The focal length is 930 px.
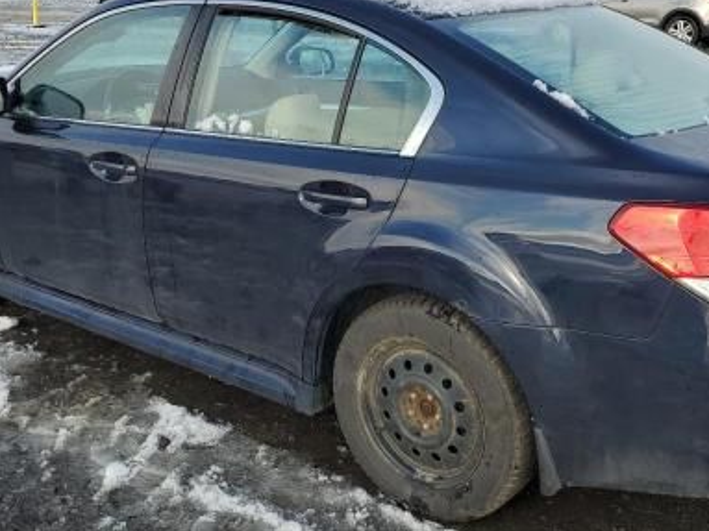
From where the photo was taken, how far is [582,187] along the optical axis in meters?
2.48

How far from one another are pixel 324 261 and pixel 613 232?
954mm

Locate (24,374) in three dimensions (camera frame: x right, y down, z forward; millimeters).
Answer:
(-1419, 471, 4103)

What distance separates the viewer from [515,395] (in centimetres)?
268

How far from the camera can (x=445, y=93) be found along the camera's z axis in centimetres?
279

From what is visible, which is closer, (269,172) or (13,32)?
(269,172)

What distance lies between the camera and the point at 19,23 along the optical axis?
97.8ft

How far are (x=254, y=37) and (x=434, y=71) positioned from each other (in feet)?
2.71

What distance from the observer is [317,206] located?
9.74 ft

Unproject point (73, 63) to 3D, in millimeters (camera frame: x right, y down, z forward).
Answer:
(-1185, -852, 3991)

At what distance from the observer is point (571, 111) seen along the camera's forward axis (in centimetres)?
263

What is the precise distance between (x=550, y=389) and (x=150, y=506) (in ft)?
4.56

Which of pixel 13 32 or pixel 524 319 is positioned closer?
pixel 524 319

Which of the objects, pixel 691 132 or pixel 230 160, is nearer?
pixel 691 132

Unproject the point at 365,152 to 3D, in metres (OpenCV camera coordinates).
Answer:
(0.04, -0.35, 2.91)

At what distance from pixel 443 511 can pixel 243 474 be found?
754 mm

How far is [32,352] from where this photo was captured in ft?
14.3

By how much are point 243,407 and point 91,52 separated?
161cm

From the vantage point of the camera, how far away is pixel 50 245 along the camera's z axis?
3.95m

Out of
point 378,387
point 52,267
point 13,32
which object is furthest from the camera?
point 13,32

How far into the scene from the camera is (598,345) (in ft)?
8.08

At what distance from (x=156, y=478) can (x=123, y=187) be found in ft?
3.55

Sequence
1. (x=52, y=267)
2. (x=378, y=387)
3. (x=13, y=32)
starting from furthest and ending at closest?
(x=13, y=32) → (x=52, y=267) → (x=378, y=387)
